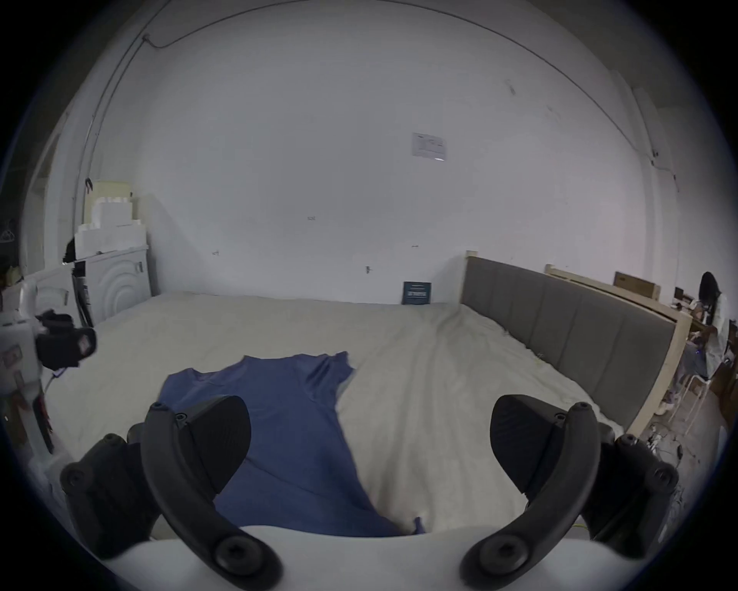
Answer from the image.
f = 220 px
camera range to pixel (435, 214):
121.3 cm
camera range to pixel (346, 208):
116.9 cm
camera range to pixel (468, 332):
81.3 cm
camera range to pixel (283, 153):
104.4 cm
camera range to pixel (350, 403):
45.9 cm
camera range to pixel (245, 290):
123.8 cm
